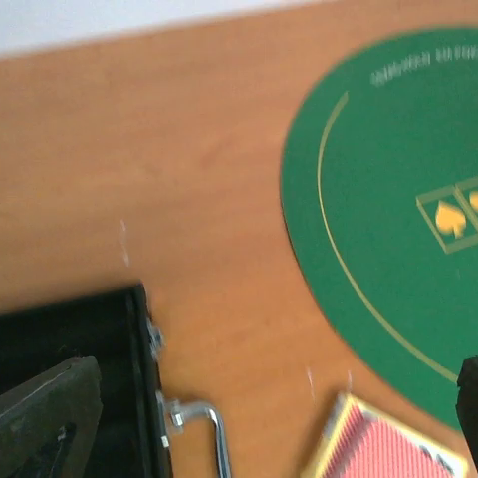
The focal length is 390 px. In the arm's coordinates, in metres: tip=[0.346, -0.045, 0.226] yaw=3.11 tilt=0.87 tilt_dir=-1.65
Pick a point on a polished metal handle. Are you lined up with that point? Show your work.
Polished metal handle: at (181, 412)
Where the gripper would land, going straight down: (260, 408)
Gap right in the image ≈ -0.055 m
Gap up in the image ≈ -0.005 m
Image right, in the arm's axes = (cos(yaw), sin(yaw)) = (cos(3.11), sin(3.11)) = (-1.000, 0.032)
Image up, in the arm's axes = (-sin(yaw), cos(yaw)) = (-0.032, -1.000)
Move = gap right × image right + gap up × image up = -0.055 × (-1.000, 0.032) + (-0.005) × (-0.032, -1.000) = (0.055, 0.003) m
New position = tip + move = (0.346, -0.045) + (0.055, 0.003) = (0.401, -0.042) m
Length of the move = √(0.055² + 0.003²) = 0.055 m
Lined up (within 0.02 m)? 0.055 ≥ 0.02, so no
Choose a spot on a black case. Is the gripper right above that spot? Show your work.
Black case: at (11, 348)
Where the gripper would land, going straight down: (260, 408)
Gap right in the image ≈ -0.186 m
Gap up in the image ≈ 0.038 m
Image right, in the arm's axes = (cos(yaw), sin(yaw)) = (cos(3.11), sin(3.11)) = (-1.000, 0.032)
Image up, in the arm's axes = (-sin(yaw), cos(yaw)) = (-0.032, -1.000)
Move = gap right × image right + gap up × image up = -0.186 × (-1.000, 0.032) + 0.038 × (-0.032, -1.000) = (0.185, -0.044) m
New position = tip + move = (0.346, -0.045) + (0.185, -0.044) = (0.531, -0.089) m
Length of the move = √(0.185² + (-0.044)²) = 0.190 m
Lined up (within 0.02 m)? 0.190 ≥ 0.02, so no
